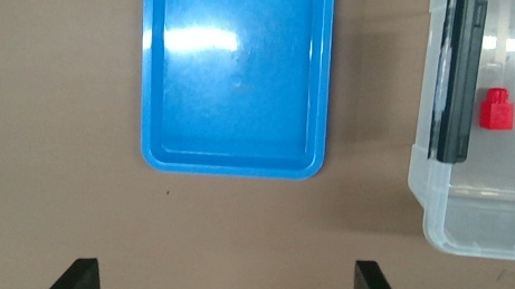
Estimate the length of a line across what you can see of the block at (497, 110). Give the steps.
Physical size ~ 5.9 cm
Opposite edges: (497, 87), (497, 129)
Apparent size = 129 - 87 = 42 px
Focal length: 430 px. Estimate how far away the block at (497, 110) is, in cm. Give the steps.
Distance = focal length * physical size / apparent size = 430 * 5.9 / 42 = 60.4 cm
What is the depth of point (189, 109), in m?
0.644
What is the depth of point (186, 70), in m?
0.637
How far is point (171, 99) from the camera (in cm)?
64.3
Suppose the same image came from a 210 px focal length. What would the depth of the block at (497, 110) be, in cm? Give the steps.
Distance = focal length * physical size / apparent size = 210 * 5.9 / 42 = 29.5 cm
